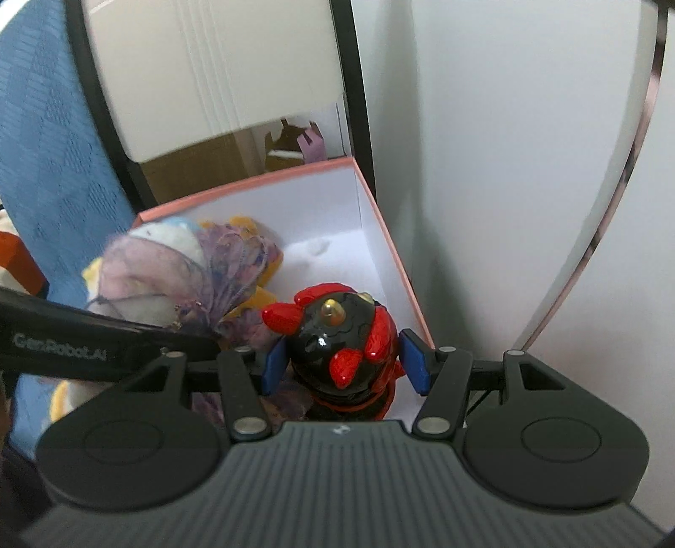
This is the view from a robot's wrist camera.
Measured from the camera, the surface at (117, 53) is 23.5 cm away.
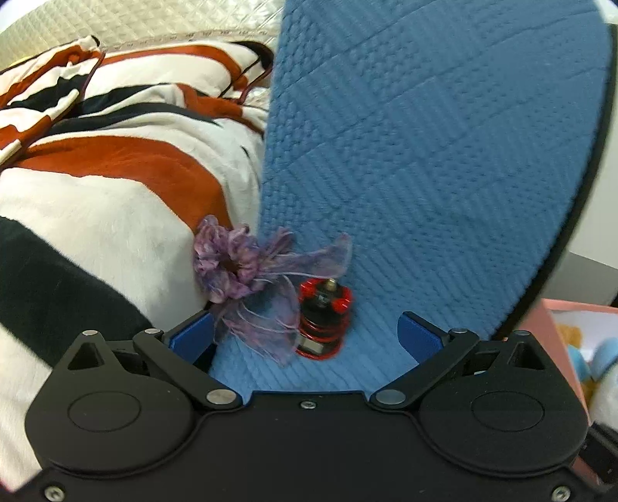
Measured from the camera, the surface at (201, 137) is 36.4 cm away.
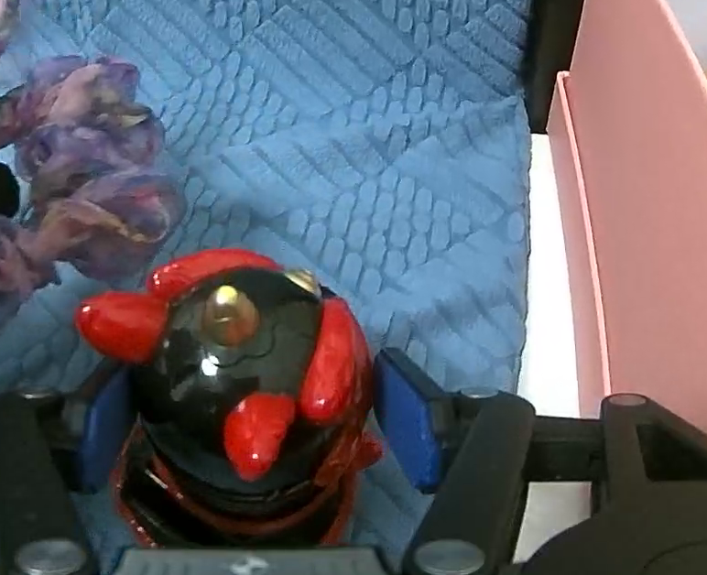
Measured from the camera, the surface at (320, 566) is 5.9 cm away.
